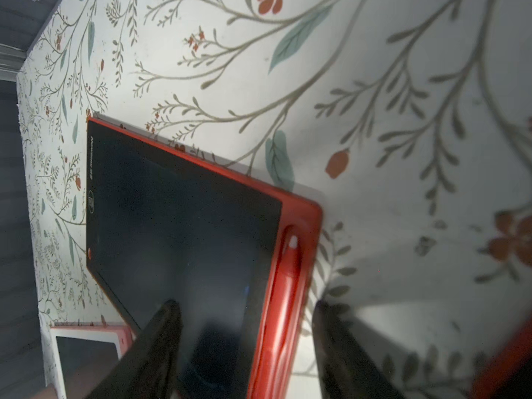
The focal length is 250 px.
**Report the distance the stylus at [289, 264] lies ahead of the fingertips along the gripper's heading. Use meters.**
Something like 0.007 m.

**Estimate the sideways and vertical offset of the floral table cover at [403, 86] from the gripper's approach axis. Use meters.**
Go 0.043 m to the right and 0.077 m up.

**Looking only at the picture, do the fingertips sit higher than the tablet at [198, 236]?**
No.

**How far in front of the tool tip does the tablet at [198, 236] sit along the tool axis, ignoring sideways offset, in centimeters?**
Still 4.0 cm.

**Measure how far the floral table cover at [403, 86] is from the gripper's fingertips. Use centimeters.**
8.9 cm, roughly.

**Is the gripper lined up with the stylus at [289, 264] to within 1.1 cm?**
No

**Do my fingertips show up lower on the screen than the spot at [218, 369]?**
No.

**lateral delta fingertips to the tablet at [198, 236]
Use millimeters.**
27 mm to the left, more or less.

